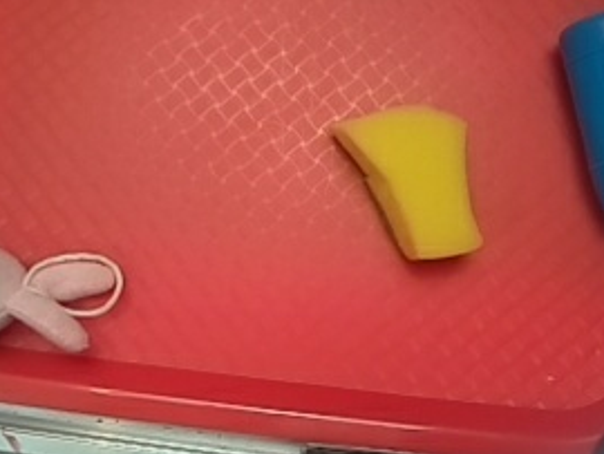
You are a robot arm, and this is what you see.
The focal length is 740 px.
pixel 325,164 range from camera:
12.1 in
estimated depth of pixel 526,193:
12.0 in
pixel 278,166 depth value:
12.1 in
